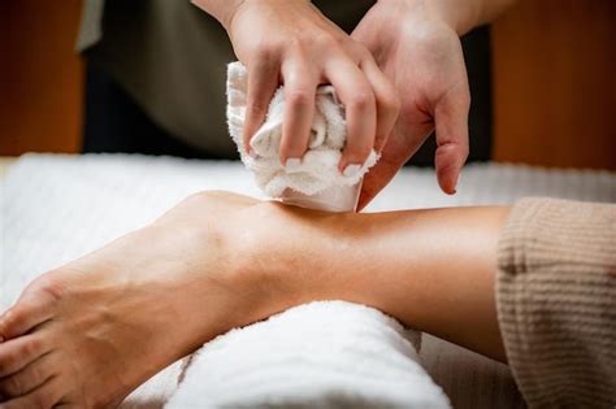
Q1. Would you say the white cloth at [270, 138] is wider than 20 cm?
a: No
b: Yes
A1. a

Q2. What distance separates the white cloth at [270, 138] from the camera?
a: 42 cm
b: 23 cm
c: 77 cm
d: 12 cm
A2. c

